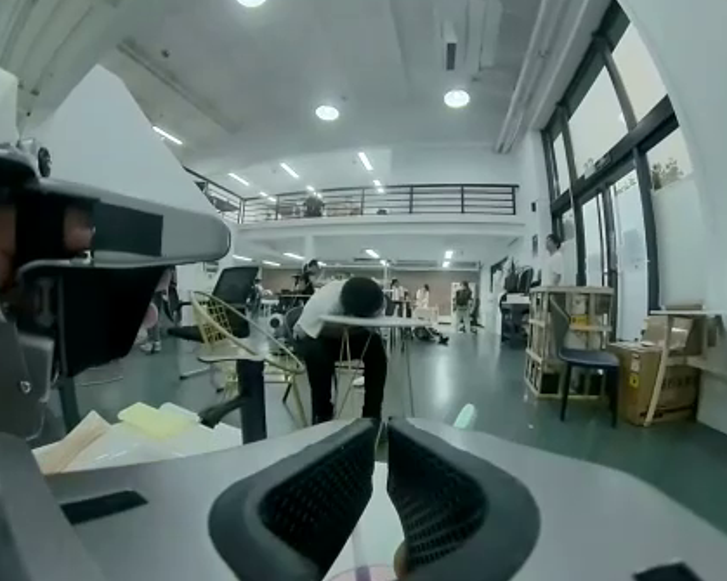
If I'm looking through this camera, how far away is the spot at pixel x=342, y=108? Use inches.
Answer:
205.1 inches
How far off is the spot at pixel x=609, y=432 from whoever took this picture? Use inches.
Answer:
42.0 inches
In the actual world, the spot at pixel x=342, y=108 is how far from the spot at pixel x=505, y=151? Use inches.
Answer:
151.2 inches
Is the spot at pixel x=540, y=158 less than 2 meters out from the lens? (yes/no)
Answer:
no
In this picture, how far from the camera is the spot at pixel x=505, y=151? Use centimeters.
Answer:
508.4 centimeters
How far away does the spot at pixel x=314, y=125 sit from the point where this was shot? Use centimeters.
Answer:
579.4 centimeters
